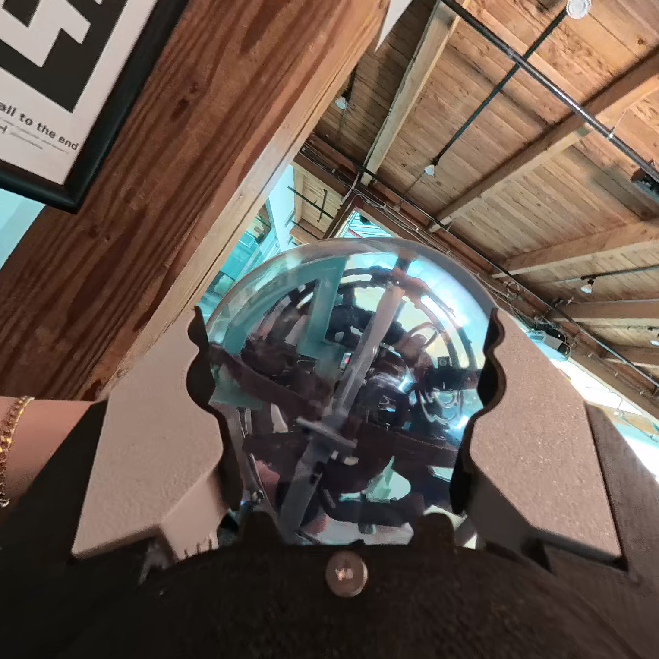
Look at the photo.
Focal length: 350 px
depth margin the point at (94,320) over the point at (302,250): 0.29 m
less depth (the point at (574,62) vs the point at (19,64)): the point at (19,64)
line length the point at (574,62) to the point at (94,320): 3.30 m
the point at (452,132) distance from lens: 3.60 m
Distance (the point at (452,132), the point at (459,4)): 1.51 m
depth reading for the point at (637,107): 2.33 m
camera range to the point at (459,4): 2.17 m
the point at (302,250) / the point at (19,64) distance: 0.33 m
